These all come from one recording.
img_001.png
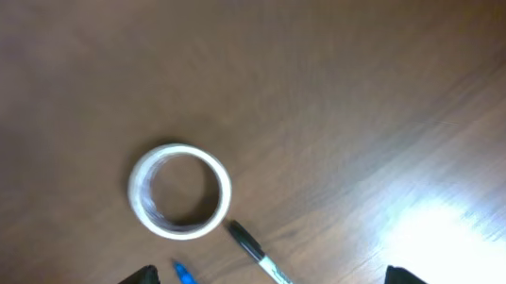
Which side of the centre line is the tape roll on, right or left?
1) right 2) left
2) left
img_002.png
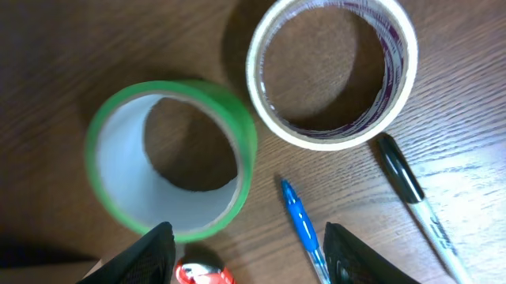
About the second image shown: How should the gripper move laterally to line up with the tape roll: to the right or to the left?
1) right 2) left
1) right
